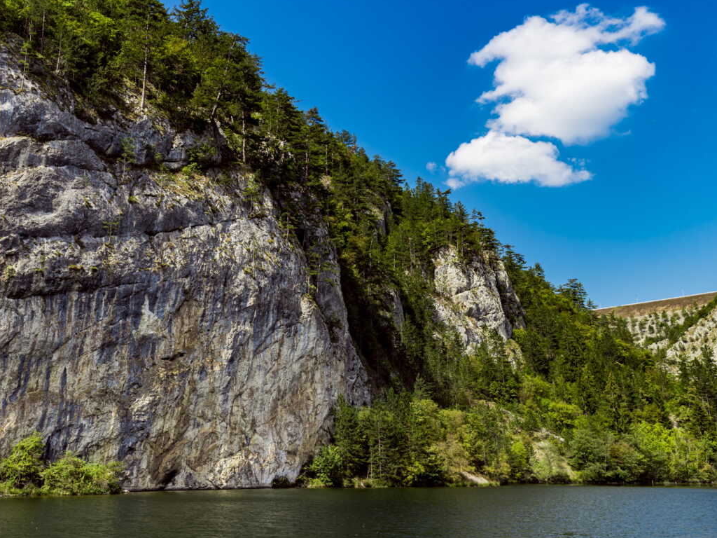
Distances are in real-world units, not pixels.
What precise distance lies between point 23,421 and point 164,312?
16000 millimetres

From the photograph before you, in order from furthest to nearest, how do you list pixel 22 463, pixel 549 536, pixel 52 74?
pixel 52 74 > pixel 22 463 > pixel 549 536

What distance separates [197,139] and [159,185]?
10.6 m

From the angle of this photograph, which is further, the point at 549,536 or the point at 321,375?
the point at 321,375

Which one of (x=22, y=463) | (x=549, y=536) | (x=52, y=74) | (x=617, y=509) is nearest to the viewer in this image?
(x=549, y=536)

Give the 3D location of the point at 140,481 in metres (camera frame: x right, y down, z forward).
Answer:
(-21.17, 21.35, 67.44)

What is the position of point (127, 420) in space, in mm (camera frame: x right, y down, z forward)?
(-22475, 15227, 67653)

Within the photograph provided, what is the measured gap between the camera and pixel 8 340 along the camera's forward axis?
6270cm

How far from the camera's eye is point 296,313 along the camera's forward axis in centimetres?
8030

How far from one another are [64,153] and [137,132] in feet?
32.8

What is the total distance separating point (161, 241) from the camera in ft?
243

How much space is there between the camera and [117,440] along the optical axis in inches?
2629

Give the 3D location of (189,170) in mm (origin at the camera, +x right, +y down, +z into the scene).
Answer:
(-19896, -12000, 81230)

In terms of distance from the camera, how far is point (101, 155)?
74.8m

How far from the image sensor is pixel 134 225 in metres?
73.0

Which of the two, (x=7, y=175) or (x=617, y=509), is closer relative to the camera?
(x=617, y=509)

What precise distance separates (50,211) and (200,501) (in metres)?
33.9

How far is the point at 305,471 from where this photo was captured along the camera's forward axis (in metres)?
76.9

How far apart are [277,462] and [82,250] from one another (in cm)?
3094

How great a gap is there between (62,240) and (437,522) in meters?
48.3

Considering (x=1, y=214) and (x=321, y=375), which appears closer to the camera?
(x=1, y=214)

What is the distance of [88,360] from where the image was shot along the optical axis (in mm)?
66882

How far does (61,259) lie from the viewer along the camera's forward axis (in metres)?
67.0
